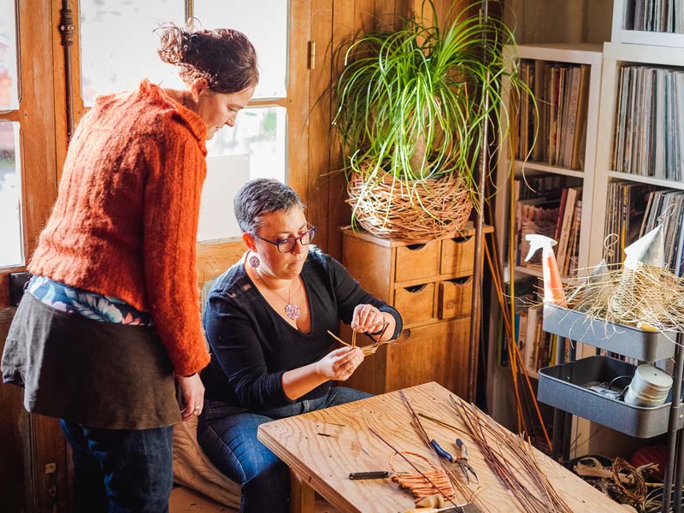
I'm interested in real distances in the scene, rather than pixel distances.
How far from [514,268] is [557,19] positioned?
101 cm

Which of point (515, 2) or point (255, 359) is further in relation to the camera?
point (515, 2)

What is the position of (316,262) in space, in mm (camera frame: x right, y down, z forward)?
(-74, 16, 2694)

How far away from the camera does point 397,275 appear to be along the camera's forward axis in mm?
3091

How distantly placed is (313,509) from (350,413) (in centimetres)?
24

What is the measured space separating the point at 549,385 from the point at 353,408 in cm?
67

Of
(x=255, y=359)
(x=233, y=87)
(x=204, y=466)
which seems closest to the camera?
(x=233, y=87)

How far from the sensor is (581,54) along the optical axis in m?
3.07

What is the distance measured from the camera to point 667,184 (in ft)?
9.42

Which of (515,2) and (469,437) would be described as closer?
(469,437)

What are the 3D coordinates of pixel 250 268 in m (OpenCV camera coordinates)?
(-0.26, 0.03, 2.56)

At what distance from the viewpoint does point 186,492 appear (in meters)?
3.08

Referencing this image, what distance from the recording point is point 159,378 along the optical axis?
6.45 feet

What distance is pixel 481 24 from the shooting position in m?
3.13

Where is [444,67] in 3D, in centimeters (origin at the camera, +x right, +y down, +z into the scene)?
(34, -62, 302)

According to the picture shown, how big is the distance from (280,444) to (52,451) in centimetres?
109

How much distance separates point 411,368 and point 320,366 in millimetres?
970

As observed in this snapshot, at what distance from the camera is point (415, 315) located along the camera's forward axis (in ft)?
10.4

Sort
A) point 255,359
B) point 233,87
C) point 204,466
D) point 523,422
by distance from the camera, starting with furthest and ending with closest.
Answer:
point 523,422, point 204,466, point 255,359, point 233,87

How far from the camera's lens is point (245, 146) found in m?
3.02

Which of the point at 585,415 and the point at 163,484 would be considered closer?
the point at 163,484

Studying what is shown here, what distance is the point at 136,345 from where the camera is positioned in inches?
75.9

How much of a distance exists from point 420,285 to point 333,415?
1093 mm
